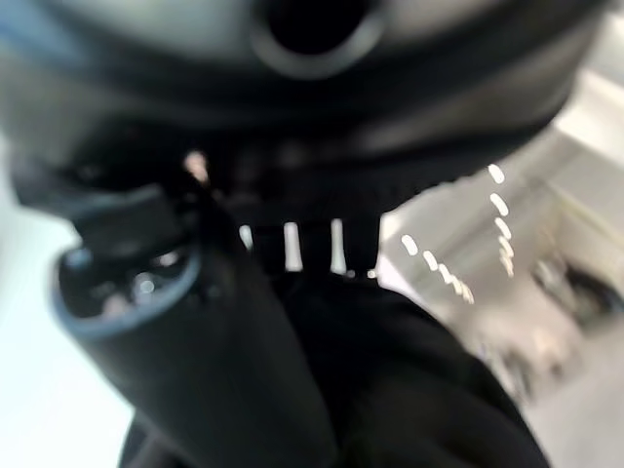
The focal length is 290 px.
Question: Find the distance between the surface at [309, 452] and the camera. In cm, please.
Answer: approximately 7.3 centimeters

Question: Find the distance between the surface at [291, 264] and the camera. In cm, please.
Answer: approximately 12.7 centimeters

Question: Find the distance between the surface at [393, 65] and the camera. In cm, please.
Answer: approximately 4.6 centimeters

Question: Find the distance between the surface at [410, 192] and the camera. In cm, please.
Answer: approximately 7.1 centimeters

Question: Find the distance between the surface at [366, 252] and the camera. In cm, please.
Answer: approximately 12.6 centimeters

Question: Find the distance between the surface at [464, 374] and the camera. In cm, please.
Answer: approximately 9.7 centimeters

